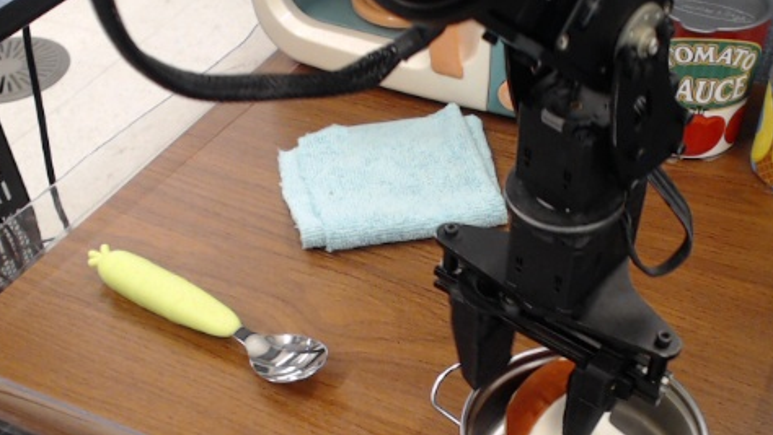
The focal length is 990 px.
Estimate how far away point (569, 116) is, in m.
0.29
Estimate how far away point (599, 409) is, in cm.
36.3
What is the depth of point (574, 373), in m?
0.36
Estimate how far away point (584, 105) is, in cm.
29.8
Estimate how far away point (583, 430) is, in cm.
37.7
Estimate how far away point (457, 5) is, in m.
0.20
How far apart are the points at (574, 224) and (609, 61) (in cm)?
6.3
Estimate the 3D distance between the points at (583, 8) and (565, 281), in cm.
11.3
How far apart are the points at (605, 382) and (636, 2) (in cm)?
14.0
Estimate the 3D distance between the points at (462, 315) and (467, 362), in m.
0.03
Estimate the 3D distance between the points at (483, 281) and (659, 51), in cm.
12.5
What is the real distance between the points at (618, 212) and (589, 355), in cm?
6.3
